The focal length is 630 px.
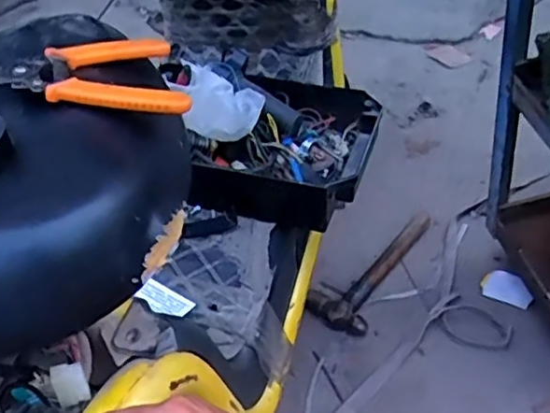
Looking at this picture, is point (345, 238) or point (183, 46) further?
point (345, 238)

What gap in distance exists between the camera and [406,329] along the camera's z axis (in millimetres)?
1052

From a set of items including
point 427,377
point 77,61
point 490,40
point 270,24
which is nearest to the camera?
point 77,61

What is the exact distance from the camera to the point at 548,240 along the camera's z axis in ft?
3.465

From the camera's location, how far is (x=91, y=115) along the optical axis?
0.408 meters

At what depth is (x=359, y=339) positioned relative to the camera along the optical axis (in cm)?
106.1

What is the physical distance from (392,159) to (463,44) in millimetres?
410

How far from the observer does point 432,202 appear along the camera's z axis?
48.12 inches

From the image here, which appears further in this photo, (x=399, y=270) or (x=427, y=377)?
(x=399, y=270)

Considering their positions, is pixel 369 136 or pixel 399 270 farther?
pixel 399 270

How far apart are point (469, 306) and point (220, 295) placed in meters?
0.515

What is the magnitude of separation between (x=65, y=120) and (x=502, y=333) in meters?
0.838

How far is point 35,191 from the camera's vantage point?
0.356 m

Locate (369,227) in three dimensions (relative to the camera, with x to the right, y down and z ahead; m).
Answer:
(0.180, 0.040, 1.206)

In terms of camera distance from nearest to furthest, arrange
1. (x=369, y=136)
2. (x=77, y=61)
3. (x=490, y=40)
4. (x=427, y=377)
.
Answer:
(x=77, y=61) < (x=369, y=136) < (x=427, y=377) < (x=490, y=40)

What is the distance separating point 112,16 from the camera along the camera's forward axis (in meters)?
1.722

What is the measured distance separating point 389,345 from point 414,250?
0.685 ft

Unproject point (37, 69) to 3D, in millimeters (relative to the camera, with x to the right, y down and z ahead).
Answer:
(-157, -91, 411)

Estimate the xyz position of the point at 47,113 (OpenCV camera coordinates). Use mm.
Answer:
(-147, -60, 398)

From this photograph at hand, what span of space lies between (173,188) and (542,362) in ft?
2.589

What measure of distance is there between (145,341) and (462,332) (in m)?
0.689

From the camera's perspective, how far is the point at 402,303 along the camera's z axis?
1.093 meters

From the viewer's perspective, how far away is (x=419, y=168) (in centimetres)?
129.0
